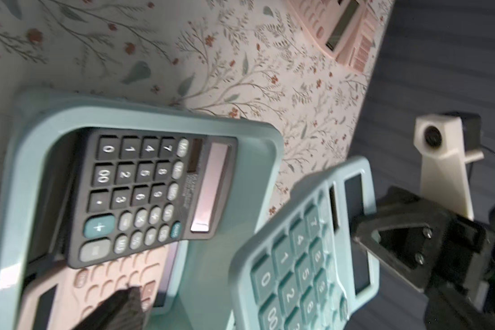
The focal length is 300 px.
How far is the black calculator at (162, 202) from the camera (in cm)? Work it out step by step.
True span ≈ 14.5 cm
Edges: (72, 196), (223, 207)
Apparent span = √((223 − 72)² + (207 − 196)²) = 151 px
Distance from the camera = focal length × true span / apparent span = 300 × 14.5 / 151 = 28.8 cm
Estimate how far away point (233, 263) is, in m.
0.131
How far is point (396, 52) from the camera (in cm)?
77.0
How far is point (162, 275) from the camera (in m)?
0.354
